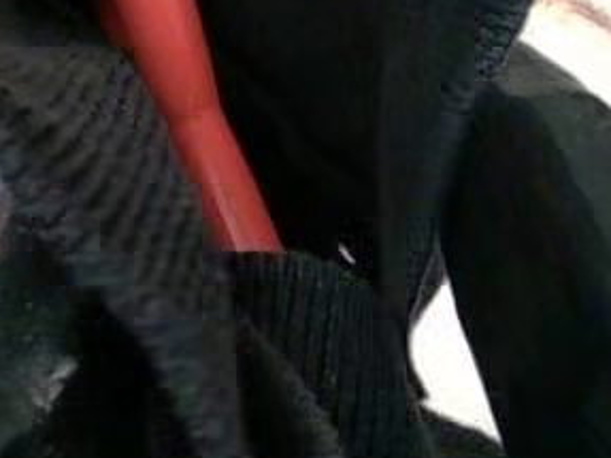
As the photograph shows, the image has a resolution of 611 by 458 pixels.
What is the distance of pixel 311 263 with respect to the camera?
71 mm

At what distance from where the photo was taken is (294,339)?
0.069 meters

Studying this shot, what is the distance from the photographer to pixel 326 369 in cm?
7.0

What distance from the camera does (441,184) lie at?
7.5 cm

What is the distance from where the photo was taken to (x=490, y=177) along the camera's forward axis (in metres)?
0.073

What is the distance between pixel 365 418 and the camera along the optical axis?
0.070m

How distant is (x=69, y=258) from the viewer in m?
0.057

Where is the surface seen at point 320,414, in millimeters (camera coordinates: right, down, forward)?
(1, 14, 66)

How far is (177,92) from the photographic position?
72mm

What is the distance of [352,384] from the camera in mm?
70

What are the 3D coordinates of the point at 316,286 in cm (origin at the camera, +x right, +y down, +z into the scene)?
(0.1, 0.5, 7.1)

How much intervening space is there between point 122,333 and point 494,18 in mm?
37

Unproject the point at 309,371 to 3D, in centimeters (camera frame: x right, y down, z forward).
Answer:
(0.0, 1.1, 6.9)
